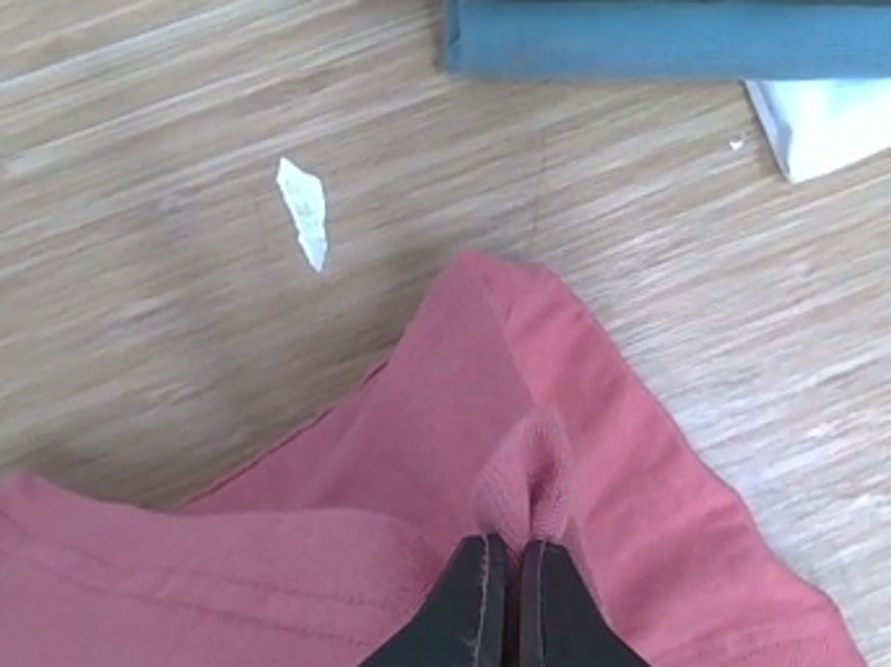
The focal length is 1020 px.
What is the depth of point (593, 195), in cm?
27.4
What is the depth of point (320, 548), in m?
0.226
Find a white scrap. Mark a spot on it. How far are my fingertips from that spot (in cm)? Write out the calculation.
Where the fingertips would meet: pixel (514, 571), depth ≈ 14.9 cm
White scrap: pixel (302, 211), depth ≈ 26.5 cm
Ahead = object depth − fingertip depth = 26.5 − 14.9 = 11.6 cm
Right of the fingertips ≈ -5.8 cm
Down from the fingertips ≈ -8.0 cm
Total distance = √(ahead² + right² + down²) = √(11.6² + (-5.8)² + (-8.0)²) = 15.2 cm
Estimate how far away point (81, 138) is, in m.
0.257
